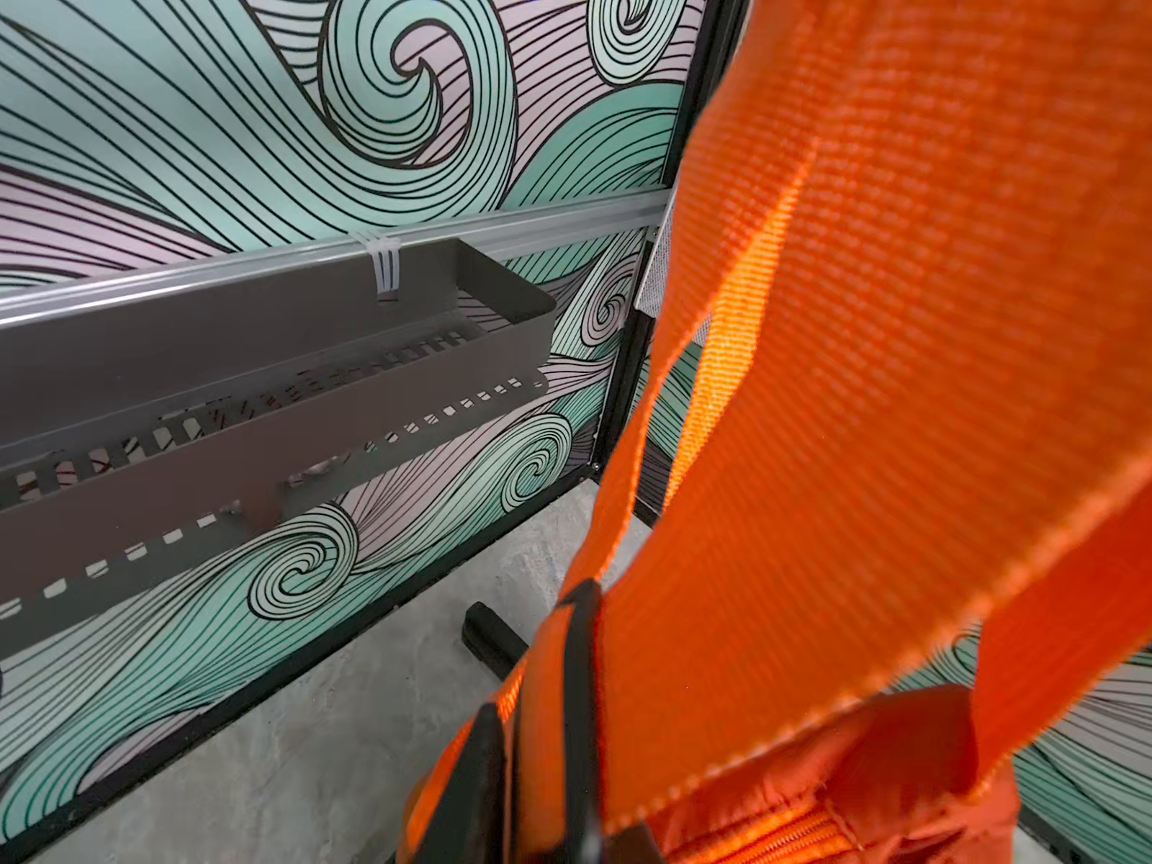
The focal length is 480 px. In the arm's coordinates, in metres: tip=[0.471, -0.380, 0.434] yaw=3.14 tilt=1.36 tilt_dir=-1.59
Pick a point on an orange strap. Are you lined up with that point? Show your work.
Orange strap: pixel (952, 229)
Going straight down, the gripper lands at: (533, 715)
Offset right in the picture ≈ 0.034 m
Offset up in the picture ≈ 0.009 m
Picture right, in the arm's axes = (cos(yaw), sin(yaw)) = (cos(3.14), sin(3.14)) = (-1.000, 0.002)
Picture up, in the arm's axes = (-sin(yaw), cos(yaw)) = (-0.002, -1.000)
Move = offset right · picture right + offset up · picture up = 0.034 · (-1.000, 0.002) + 0.009 · (-0.002, -1.000) = (-0.034, -0.009) m
Target = tip + move = (0.471, -0.380) + (-0.034, -0.009) = (0.437, -0.389) m
Distance to move = √((-0.034)² + (-0.009)²) = 0.035 m
Lined up (within 0.02 m)? 0.035 ≥ 0.02, so no
